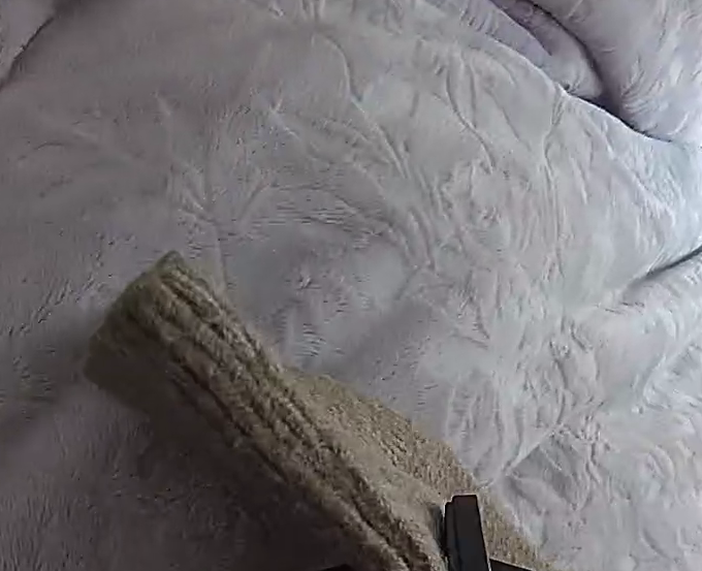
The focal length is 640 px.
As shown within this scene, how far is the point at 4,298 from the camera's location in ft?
0.409

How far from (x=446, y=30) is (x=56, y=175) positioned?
151mm

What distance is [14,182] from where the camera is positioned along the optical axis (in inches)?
5.30

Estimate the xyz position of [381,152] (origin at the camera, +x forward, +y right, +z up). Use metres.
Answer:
(0.185, 0.008, 0.039)

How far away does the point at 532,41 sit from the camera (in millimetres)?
290

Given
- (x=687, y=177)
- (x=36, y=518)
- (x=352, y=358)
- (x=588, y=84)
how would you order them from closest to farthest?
(x=36, y=518) < (x=352, y=358) < (x=588, y=84) < (x=687, y=177)

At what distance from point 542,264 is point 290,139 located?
0.120 m

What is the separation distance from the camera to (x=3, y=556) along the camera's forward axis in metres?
0.104

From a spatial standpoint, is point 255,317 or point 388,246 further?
point 388,246

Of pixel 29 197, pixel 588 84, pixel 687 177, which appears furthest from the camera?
pixel 687 177

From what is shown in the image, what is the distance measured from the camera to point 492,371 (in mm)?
202

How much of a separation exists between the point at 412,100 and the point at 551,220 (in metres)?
0.087

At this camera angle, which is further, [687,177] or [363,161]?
[687,177]

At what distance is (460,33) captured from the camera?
0.230 meters

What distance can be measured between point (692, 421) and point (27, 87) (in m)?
0.403

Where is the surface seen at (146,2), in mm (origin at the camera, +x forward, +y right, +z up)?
(160, -58, 79)

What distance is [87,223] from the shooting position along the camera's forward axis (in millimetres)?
138

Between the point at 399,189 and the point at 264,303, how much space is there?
5.8 cm

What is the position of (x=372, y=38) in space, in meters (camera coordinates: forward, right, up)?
(0.197, 0.005, 0.080)

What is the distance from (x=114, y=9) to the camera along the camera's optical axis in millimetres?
158

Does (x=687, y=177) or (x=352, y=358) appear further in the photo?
(x=687, y=177)

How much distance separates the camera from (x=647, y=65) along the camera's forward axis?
1.190 feet

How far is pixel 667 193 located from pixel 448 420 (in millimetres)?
363
